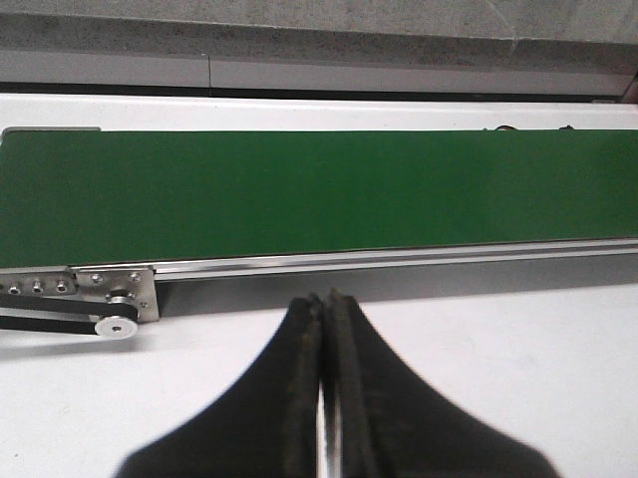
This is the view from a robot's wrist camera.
Depth check: which is nearer the camera, the spot at pixel [387, 322] or the spot at pixel [169, 452]?
[1] the spot at pixel [169, 452]
[2] the spot at pixel [387, 322]
[1] the spot at pixel [169, 452]
How much farther off is the spot at pixel [406, 104] than the spot at pixel [225, 160]?
[1] 10.4 cm
[2] 15.0 cm
[3] 21.7 cm
[3] 21.7 cm
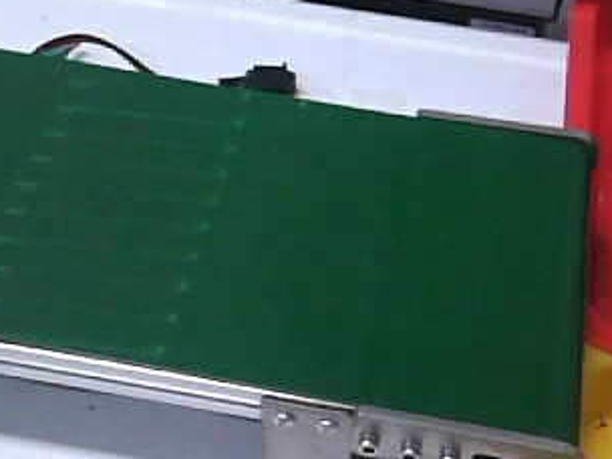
How much farther off is the spot at pixel [133, 407] than the spot at pixel [101, 369]?
[1] 6.9 cm
[2] 1.7 cm
[3] 3.5 cm
[1] 6.9 cm
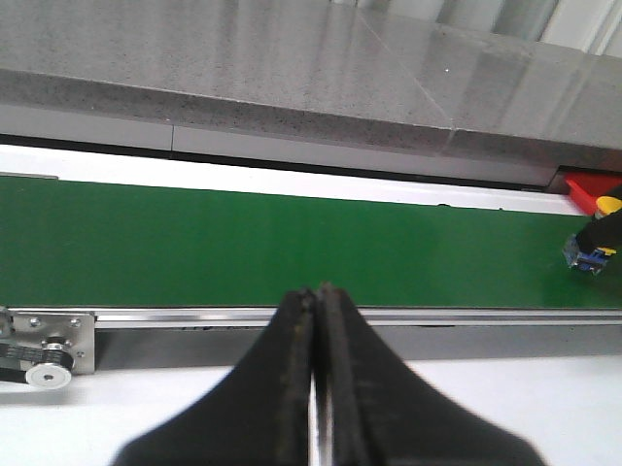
How much farther off is the spot at pixel [527, 230] than the spot at pixel [248, 223]?
[1] 8.4 cm
[2] 15.4 cm
[1] 8.4 cm
